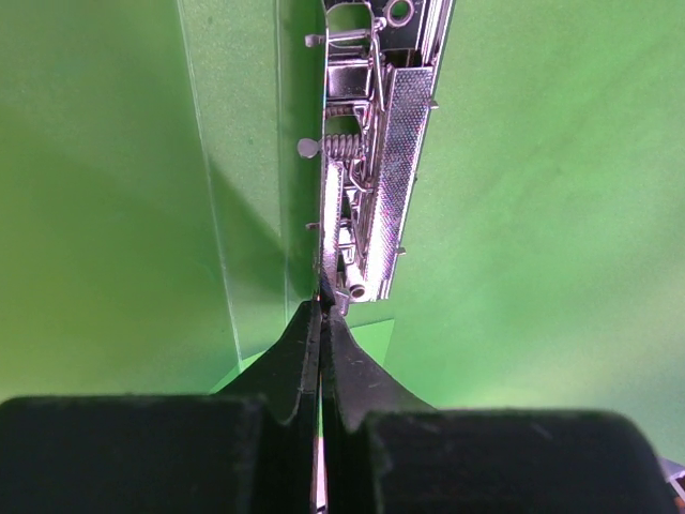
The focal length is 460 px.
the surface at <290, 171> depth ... 11.3 centimetres
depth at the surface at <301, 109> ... 10.2 centimetres
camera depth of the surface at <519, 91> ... 11.8 centimetres
